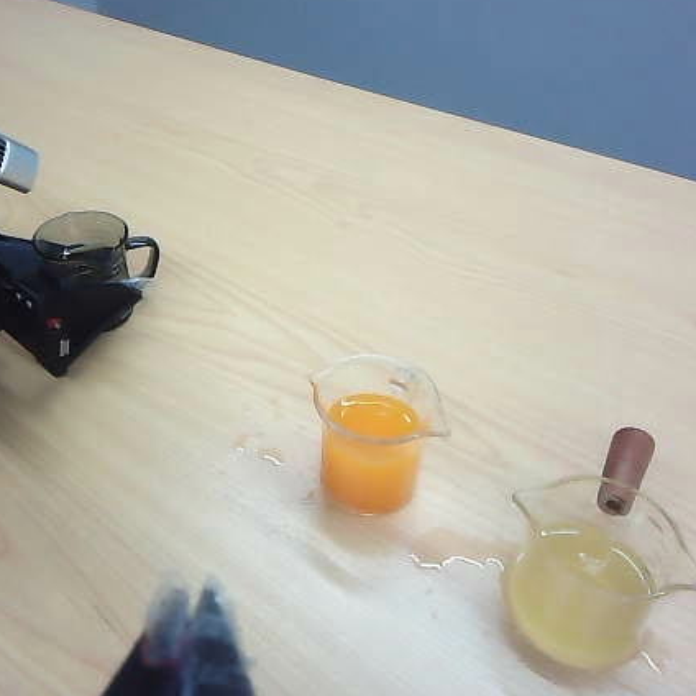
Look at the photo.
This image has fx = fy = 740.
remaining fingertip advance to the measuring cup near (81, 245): 344 mm
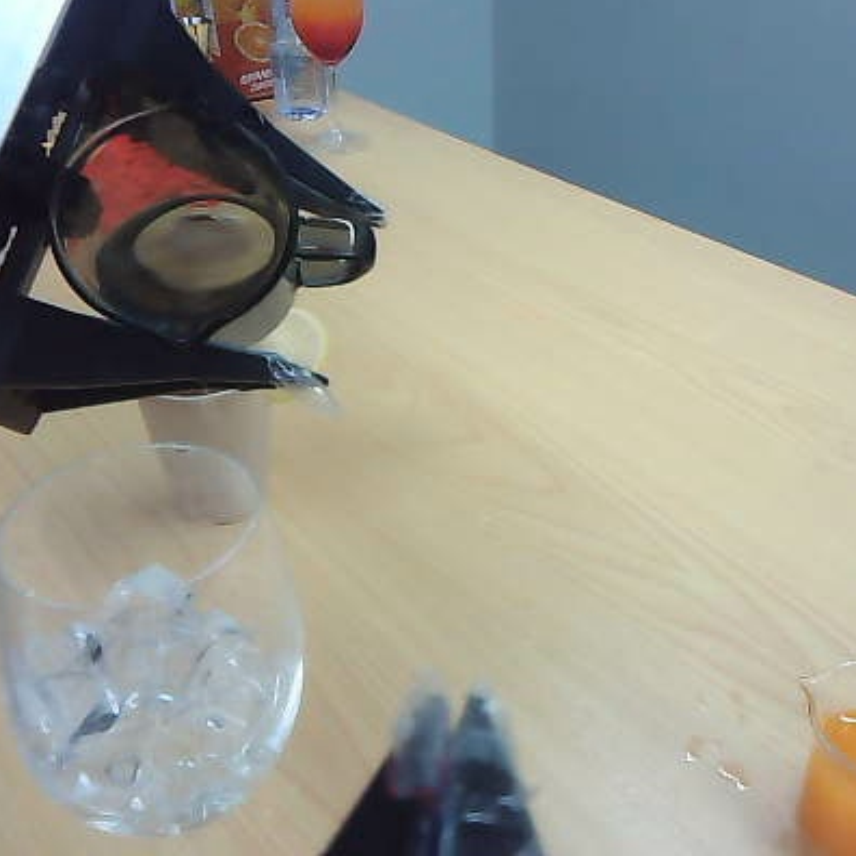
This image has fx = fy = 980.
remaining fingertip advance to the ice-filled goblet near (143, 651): 110 mm
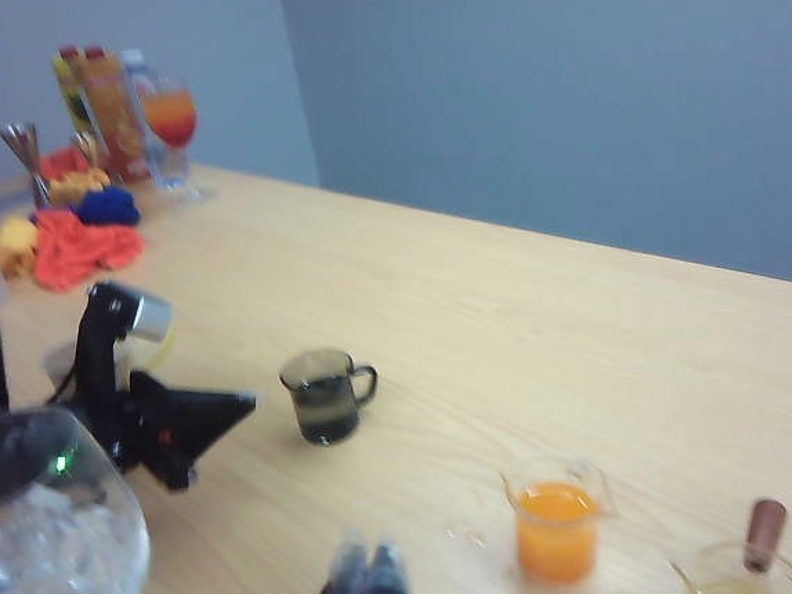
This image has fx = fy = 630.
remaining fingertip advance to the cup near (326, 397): 325 mm
